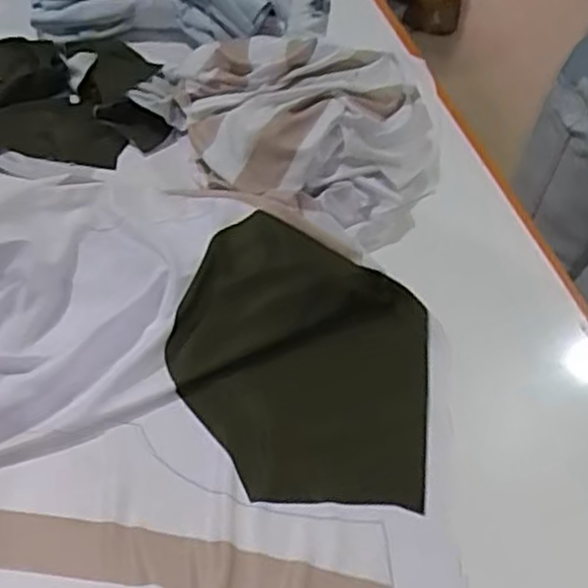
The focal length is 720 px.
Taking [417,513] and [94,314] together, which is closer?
[417,513]

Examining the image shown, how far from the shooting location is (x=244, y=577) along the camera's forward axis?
0.629 metres

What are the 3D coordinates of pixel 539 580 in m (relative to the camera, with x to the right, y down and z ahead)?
(0.232, 0.272, 0.697)

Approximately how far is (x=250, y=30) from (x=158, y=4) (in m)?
0.148

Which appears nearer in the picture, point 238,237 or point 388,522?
point 388,522

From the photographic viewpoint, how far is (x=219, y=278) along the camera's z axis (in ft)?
2.619

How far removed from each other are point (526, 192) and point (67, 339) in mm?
1239

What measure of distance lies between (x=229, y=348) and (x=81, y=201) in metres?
0.286

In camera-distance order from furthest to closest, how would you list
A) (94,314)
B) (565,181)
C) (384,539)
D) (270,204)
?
(565,181)
(270,204)
(94,314)
(384,539)

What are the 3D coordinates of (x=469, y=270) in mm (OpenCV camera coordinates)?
(215, -28, 908)

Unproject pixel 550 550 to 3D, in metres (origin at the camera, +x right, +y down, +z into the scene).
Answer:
(0.252, 0.254, 0.730)

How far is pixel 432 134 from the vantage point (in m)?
1.062

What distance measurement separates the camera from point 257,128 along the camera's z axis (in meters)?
0.906

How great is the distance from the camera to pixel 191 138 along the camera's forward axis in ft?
3.165

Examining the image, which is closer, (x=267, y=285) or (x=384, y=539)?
(x=384, y=539)

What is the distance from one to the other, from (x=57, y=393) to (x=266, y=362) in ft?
0.709

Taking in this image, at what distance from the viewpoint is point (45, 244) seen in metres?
0.814

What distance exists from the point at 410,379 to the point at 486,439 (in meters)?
0.106

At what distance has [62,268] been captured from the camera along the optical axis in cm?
79.9

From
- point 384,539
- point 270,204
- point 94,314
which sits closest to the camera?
point 384,539

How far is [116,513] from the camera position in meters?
0.644

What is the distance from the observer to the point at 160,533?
2.093 feet

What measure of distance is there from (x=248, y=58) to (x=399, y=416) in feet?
1.750
